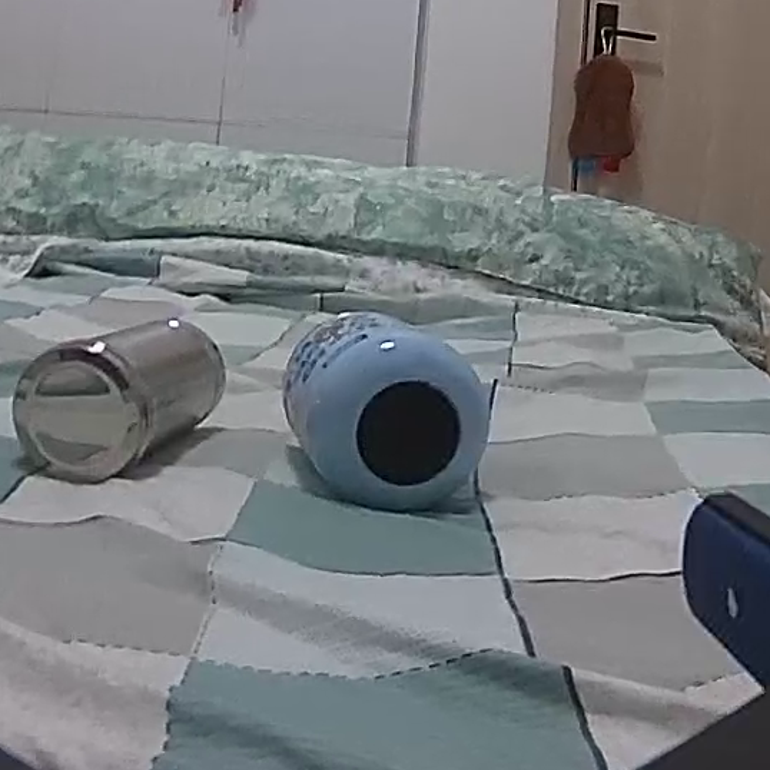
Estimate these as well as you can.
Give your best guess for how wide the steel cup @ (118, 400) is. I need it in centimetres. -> approx. 5.7 cm
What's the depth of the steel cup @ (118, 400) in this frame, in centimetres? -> approx. 44.2 cm
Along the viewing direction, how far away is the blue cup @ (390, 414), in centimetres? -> approx. 43.7 cm
